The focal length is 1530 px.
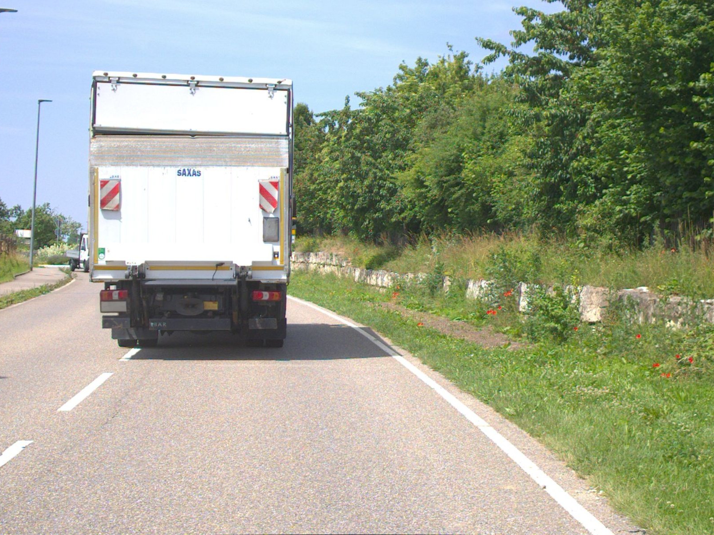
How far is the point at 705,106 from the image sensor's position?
22.9 metres

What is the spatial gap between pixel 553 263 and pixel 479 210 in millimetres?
14559

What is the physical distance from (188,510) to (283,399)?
237 inches

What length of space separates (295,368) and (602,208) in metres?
13.8

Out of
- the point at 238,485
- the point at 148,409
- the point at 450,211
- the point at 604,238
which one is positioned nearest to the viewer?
the point at 238,485

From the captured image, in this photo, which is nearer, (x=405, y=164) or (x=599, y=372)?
(x=599, y=372)

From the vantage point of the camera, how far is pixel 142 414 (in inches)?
524

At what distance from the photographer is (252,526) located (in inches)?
322

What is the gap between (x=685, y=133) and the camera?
22978 mm

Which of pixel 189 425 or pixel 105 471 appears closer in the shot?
pixel 105 471

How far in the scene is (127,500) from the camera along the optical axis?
8.91 m

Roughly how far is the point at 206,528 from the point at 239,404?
602 centimetres

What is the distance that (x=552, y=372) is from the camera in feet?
57.9

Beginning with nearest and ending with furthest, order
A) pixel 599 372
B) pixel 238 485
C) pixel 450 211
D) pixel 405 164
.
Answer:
pixel 238 485, pixel 599 372, pixel 450 211, pixel 405 164

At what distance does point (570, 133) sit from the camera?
31.9 meters

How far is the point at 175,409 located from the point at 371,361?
600 cm

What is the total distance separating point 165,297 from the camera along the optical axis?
21118 millimetres

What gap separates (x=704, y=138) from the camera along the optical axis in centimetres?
2341

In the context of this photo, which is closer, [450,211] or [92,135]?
[92,135]

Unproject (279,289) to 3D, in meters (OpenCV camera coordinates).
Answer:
(-0.98, 0.28, 19.15)

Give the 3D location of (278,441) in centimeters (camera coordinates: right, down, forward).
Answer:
(-59, 131, 1156)

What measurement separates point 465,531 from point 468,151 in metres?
34.2

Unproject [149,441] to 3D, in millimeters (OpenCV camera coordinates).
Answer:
(-1564, 1303, 11513)
